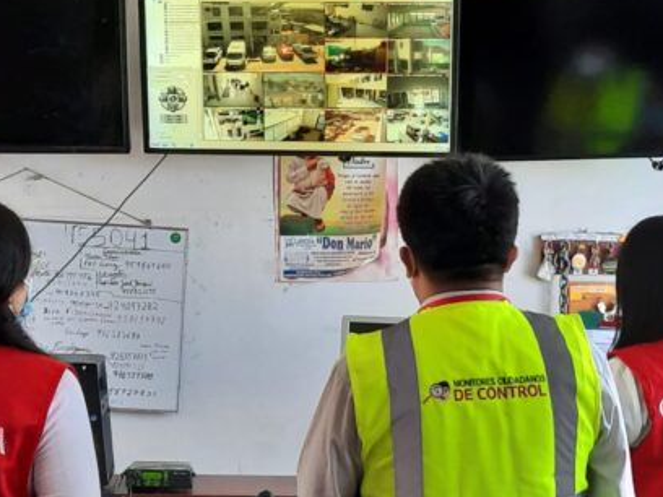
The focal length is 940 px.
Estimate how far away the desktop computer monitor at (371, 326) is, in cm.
266.0
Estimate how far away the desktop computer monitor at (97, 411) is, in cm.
251.6
